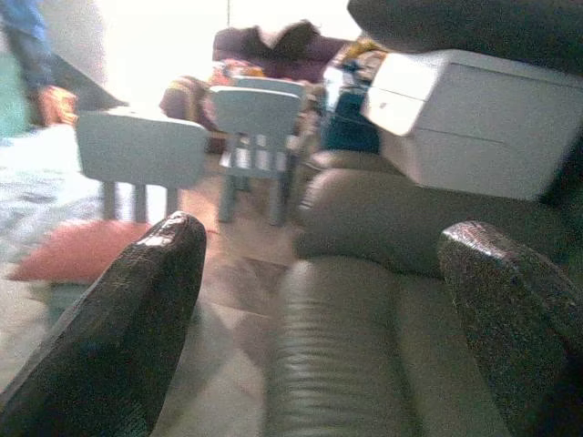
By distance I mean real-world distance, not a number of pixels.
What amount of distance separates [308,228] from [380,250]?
176 mm

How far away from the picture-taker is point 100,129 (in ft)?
3.319

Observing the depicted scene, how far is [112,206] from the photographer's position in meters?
1.072

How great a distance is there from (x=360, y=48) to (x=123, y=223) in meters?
1.170

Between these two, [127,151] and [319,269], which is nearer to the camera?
[319,269]

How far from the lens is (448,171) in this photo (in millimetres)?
903

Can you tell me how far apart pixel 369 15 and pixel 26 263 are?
3.339ft

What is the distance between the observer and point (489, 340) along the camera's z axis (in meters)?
0.078

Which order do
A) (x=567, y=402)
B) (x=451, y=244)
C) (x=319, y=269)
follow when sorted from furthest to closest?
1. (x=319, y=269)
2. (x=451, y=244)
3. (x=567, y=402)

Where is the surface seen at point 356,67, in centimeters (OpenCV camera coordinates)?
(24.4, -55.8, 141.3)

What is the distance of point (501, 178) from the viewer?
916mm

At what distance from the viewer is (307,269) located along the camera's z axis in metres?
0.833

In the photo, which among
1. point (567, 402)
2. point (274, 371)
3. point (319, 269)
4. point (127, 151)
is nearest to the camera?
point (567, 402)

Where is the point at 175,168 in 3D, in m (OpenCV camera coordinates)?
(-0.336, -0.127, 1.055)

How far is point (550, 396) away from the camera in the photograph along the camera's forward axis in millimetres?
62

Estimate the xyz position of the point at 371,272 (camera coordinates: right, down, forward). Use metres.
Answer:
(0.175, 0.133, 0.826)

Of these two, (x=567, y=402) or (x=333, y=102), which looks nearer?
(x=567, y=402)

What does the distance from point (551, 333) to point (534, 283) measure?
0.40 inches

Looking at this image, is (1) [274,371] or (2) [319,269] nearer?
(1) [274,371]

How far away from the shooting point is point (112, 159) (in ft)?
3.400

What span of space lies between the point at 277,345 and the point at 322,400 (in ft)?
0.516

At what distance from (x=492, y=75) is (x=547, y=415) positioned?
2.987 ft

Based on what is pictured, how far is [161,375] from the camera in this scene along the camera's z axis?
0.072 meters
